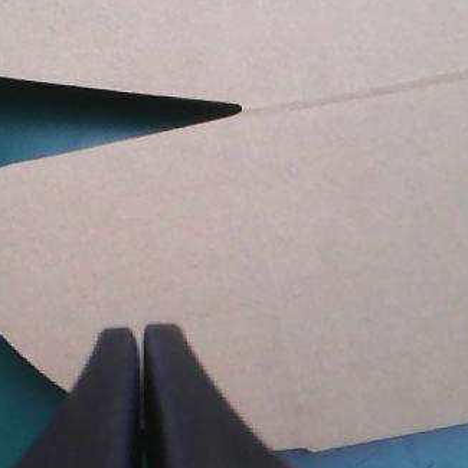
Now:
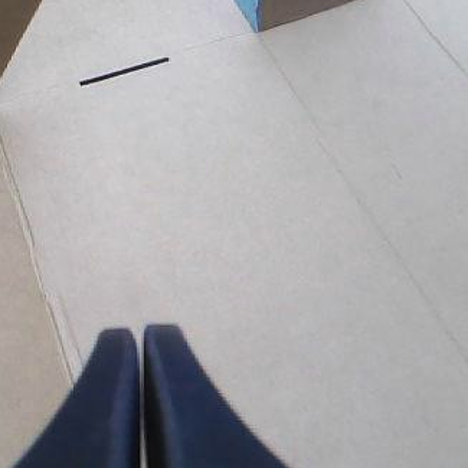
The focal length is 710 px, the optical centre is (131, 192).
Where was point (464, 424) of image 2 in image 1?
out of view
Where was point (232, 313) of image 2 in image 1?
out of view
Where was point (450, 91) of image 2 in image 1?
out of view
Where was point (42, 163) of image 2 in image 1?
out of view
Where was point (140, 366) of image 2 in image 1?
on the gripper
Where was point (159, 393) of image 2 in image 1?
on the gripper
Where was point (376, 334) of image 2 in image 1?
out of view
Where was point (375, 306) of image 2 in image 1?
out of view
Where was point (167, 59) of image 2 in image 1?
out of view
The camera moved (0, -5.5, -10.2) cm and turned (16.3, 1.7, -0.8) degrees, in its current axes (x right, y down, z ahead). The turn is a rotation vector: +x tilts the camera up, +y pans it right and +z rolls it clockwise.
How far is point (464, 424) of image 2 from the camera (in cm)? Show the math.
Match in image 1: out of view, so can't triangulate
Estimated depth ≈ 32.4 cm
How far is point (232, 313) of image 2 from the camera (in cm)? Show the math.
Match in image 1: out of view, so can't triangulate
Estimated depth ≈ 35.8 cm
